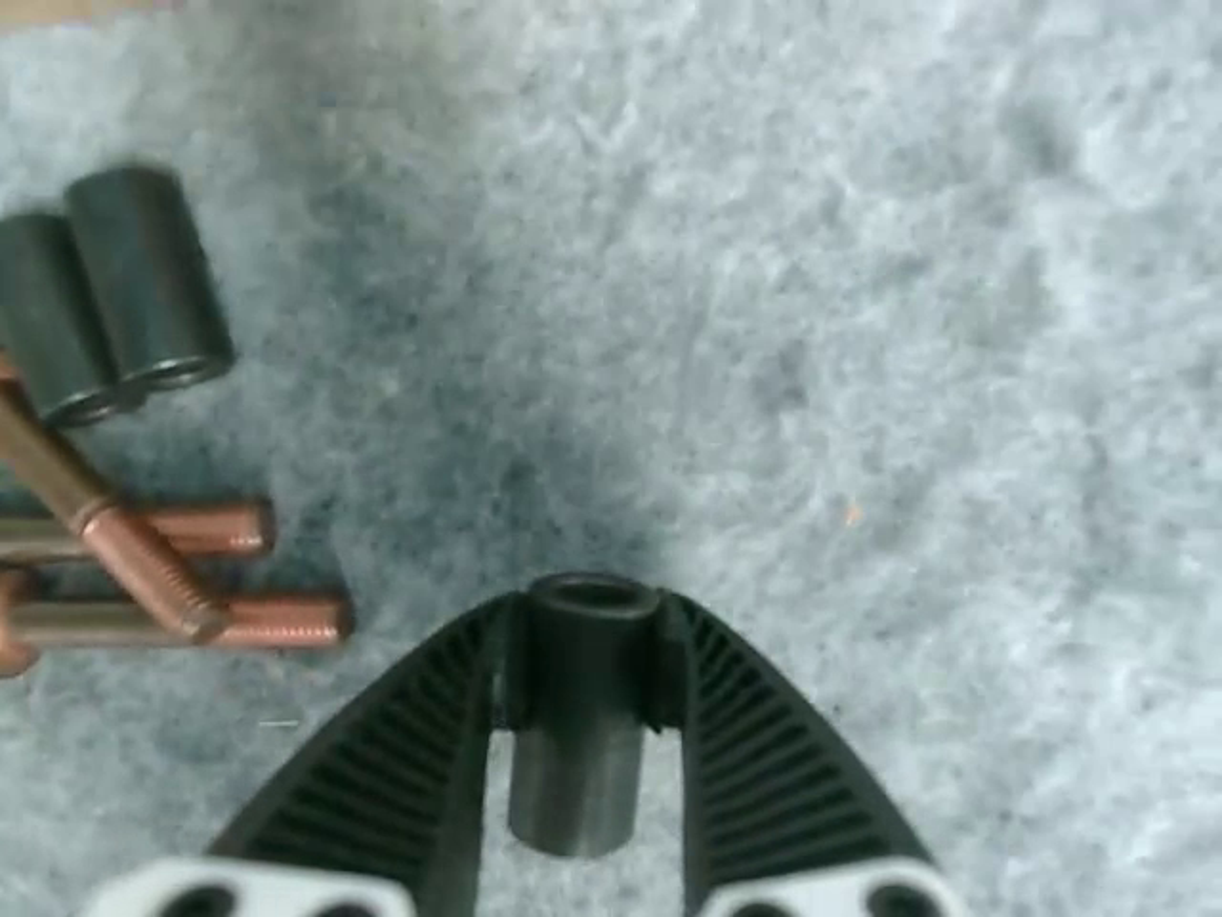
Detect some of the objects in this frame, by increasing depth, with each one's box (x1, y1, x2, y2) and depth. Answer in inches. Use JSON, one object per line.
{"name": "copper bolt", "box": [0, 386, 227, 642], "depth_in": 5.5}
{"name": "copper bolt", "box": [0, 501, 275, 565], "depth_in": 5.8}
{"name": "copper bolt", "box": [0, 569, 351, 678], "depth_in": 6.0}

